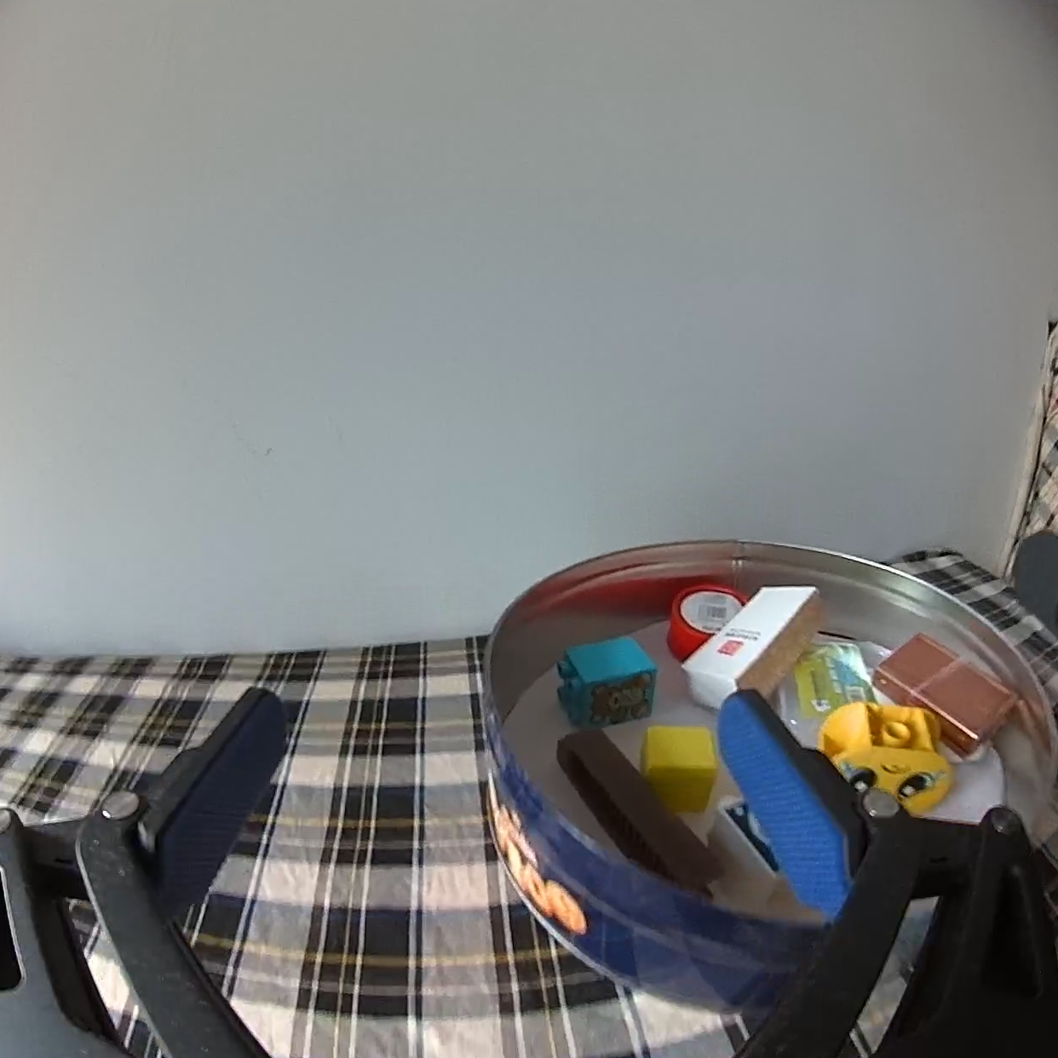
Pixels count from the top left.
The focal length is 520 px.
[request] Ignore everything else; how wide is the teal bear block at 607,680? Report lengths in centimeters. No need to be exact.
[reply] 5 centimeters
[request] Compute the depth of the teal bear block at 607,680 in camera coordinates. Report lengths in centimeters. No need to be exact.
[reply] 23 centimeters
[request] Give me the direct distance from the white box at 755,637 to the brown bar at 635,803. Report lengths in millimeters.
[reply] 114 millimeters
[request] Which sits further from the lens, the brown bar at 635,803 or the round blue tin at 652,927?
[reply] The brown bar
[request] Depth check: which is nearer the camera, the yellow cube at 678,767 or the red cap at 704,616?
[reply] The yellow cube
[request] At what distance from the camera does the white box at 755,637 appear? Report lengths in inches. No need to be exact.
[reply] 9 inches
